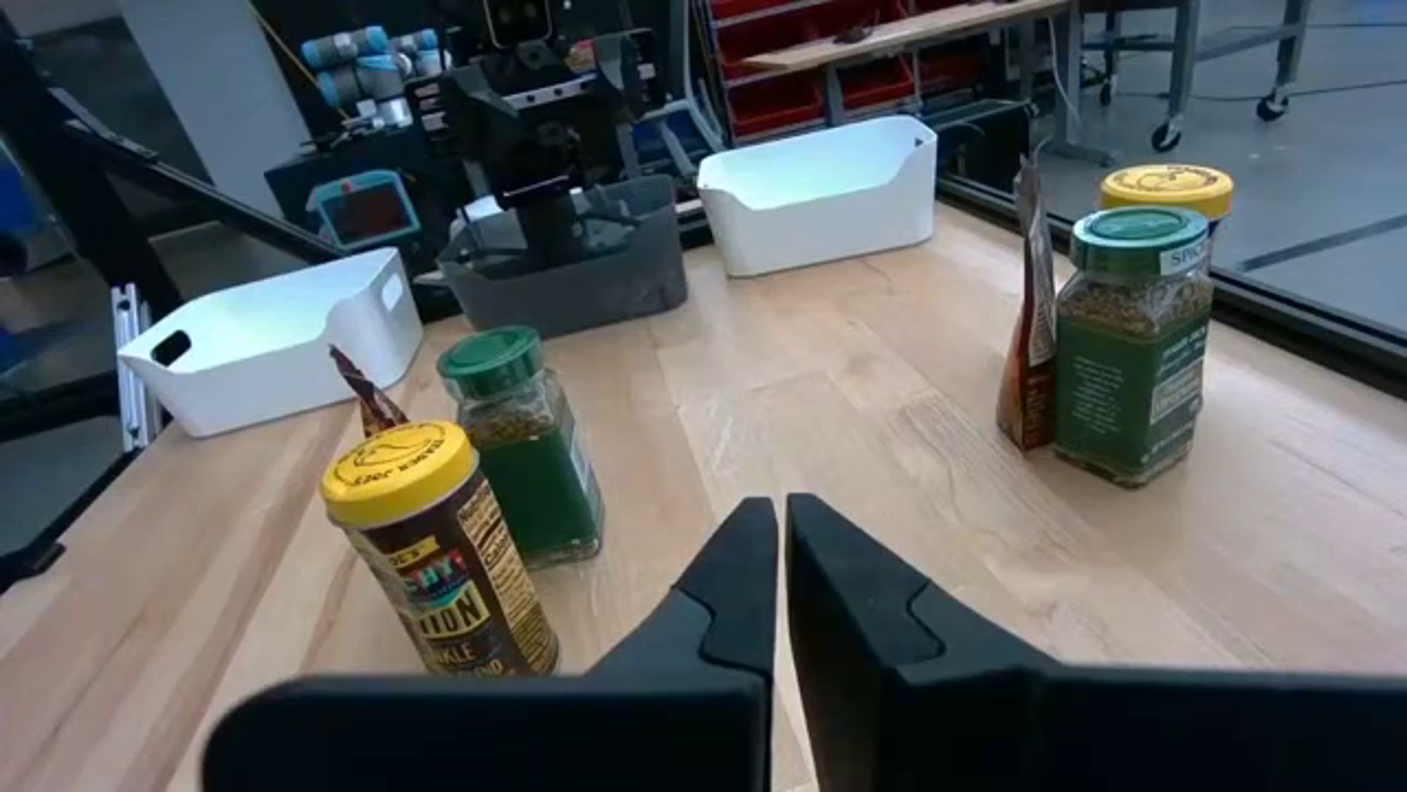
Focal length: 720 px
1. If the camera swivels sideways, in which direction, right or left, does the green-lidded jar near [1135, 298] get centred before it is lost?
right
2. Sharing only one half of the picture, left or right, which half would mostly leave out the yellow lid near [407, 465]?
right
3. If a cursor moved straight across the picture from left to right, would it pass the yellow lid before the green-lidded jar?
yes
